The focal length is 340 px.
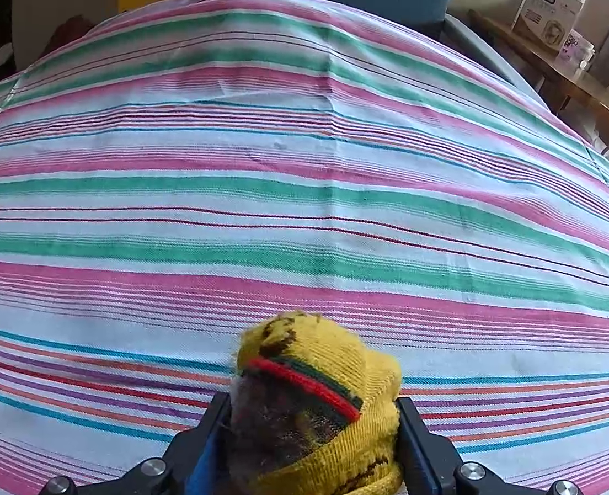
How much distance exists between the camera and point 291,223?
0.17m

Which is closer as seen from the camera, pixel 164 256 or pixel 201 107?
pixel 164 256

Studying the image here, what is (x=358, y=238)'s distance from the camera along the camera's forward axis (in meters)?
0.17

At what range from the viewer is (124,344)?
12.2 centimetres

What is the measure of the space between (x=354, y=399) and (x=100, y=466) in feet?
0.33

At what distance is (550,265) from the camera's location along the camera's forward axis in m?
0.18

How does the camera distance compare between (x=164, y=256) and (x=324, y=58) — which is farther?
(x=324, y=58)

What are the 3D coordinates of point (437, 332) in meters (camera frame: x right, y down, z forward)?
(0.061, 0.037, 0.143)

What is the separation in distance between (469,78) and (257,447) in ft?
1.19

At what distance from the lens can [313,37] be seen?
25.5cm

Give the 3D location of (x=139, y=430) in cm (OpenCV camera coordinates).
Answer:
(-6.3, 6.6, 10.3)

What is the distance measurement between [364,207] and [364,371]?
4.12 inches

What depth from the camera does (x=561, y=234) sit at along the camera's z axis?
0.660ft

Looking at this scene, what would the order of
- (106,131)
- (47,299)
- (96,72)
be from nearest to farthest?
(47,299) < (106,131) < (96,72)

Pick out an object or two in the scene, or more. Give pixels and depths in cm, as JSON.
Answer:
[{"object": "striped tablecloth", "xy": [313, 193], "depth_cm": 18.3}, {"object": "yellow sock", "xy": [324, 420], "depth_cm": 8.1}]

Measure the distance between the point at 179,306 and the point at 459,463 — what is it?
12.0 cm

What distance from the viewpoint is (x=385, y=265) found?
162 mm

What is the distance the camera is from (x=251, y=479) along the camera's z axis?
3.13 inches
